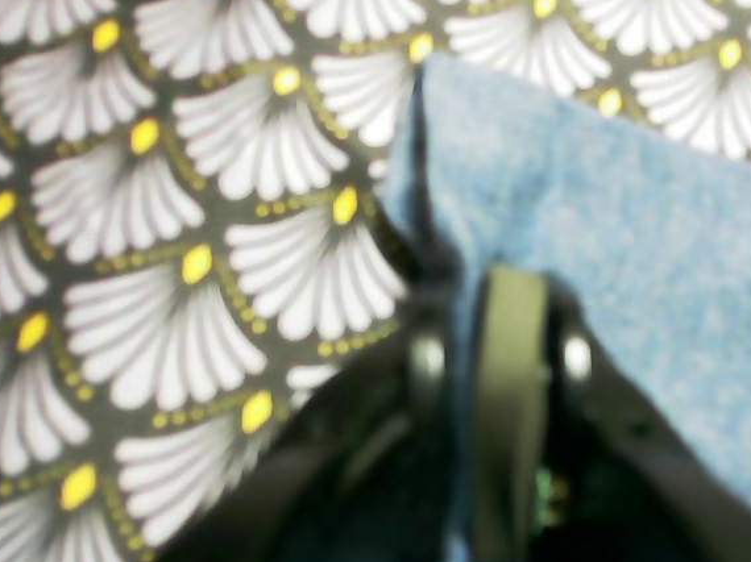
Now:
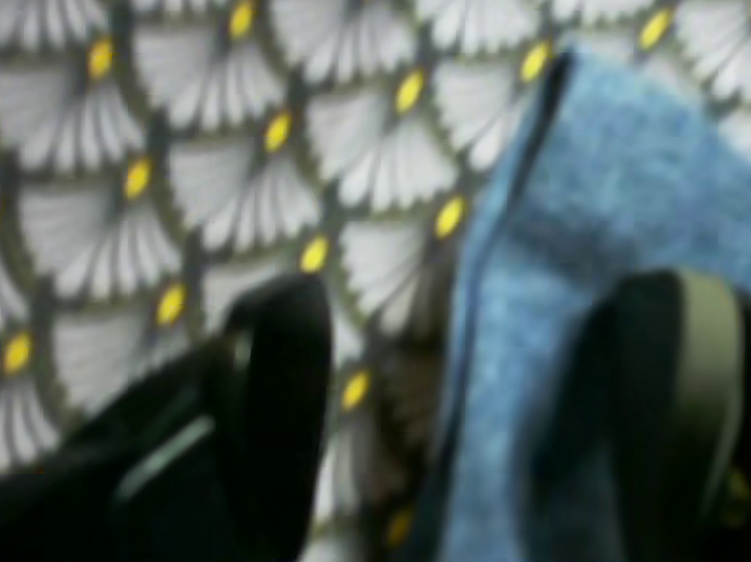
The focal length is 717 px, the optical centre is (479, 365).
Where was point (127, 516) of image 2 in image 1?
on the gripper
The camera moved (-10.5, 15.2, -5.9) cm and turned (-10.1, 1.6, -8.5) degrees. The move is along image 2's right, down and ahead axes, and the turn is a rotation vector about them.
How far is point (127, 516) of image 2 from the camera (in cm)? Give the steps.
In image 1: it moves with the camera, so can't triangulate
Estimated depth: about 7.0 cm
